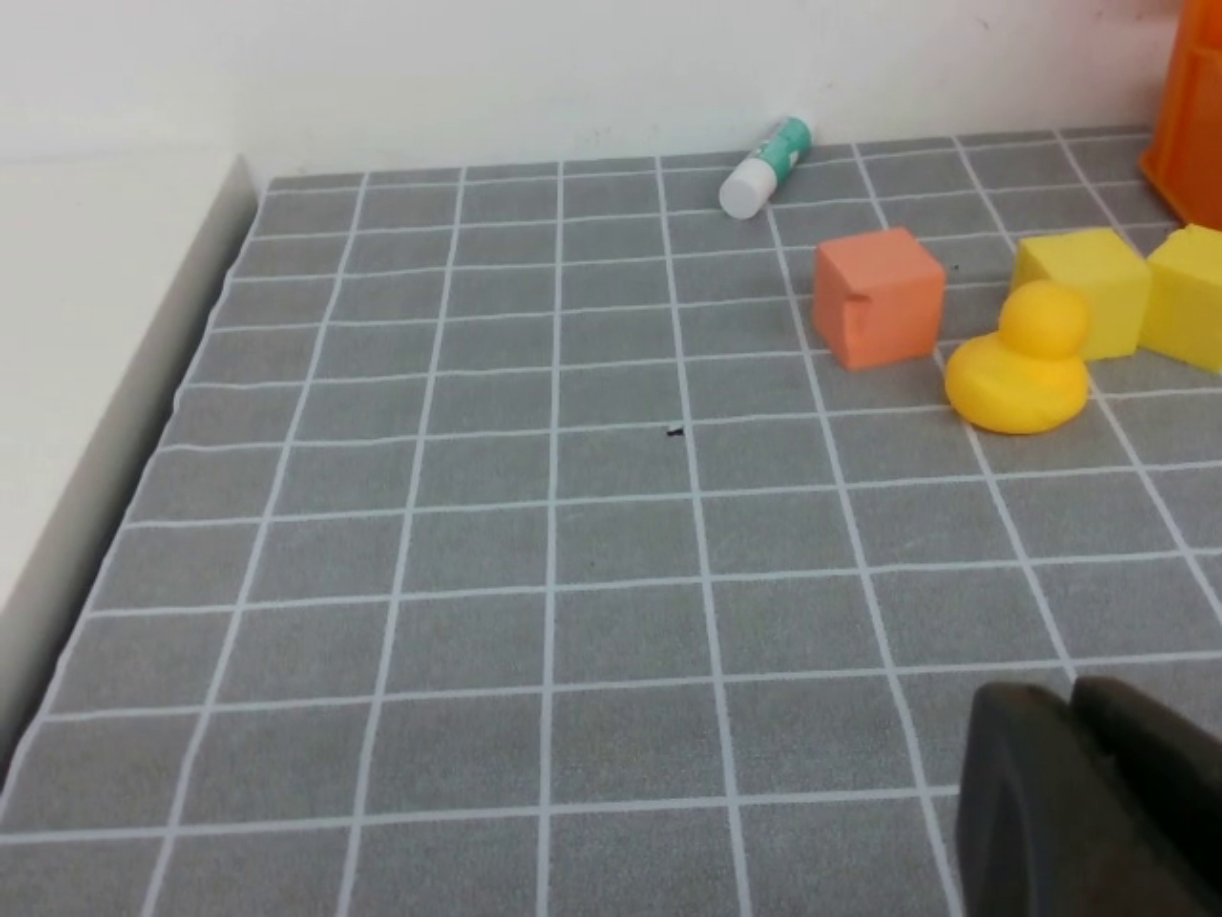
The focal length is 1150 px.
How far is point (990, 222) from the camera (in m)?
0.518
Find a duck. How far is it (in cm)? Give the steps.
Pixel: (1016, 381)
Endpoints: (1015, 434), (1019, 287)
Size in pixels = sqrt((1019 - 1015)^2 + (434 - 287)^2) = 147 px
Physical size: about 5.1 cm
Distance from the camera = focal length * physical size / size in pixels = 1150 * 5.1 / 147 = 39.9 cm
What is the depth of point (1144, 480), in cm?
38.4
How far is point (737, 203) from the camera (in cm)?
53.5
